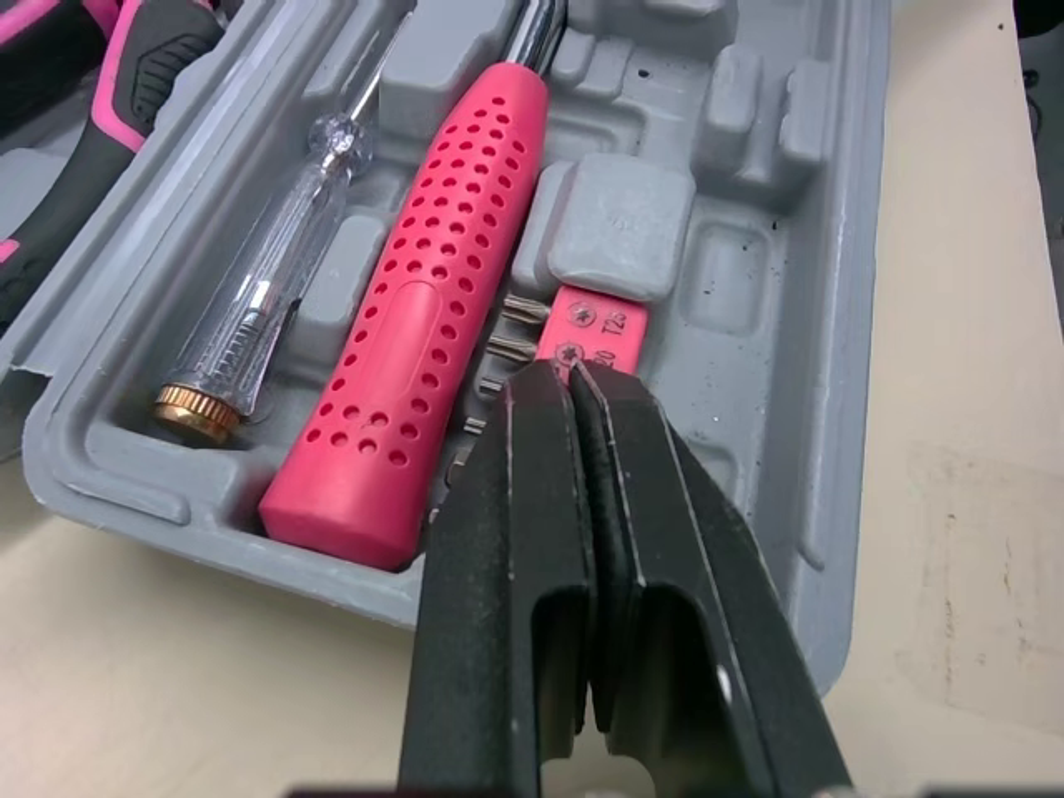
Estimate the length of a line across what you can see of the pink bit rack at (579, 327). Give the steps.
True size ~ 1.6 cm
Edge pixels: (546, 320), (642, 342)
Size in the image = sqrt((642 - 546)**2 + (342 - 320)**2) = 98 px
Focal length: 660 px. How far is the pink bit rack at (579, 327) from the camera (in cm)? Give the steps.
Depth = focal length * true size / size in the image = 660 * 1.6 / 98 = 10.8 cm
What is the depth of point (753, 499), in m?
0.106
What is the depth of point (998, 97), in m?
0.162
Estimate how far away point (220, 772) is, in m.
0.097
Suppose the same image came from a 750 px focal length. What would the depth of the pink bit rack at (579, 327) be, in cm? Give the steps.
Depth = focal length * true size / size in the image = 750 * 1.6 / 98 = 12.2 cm
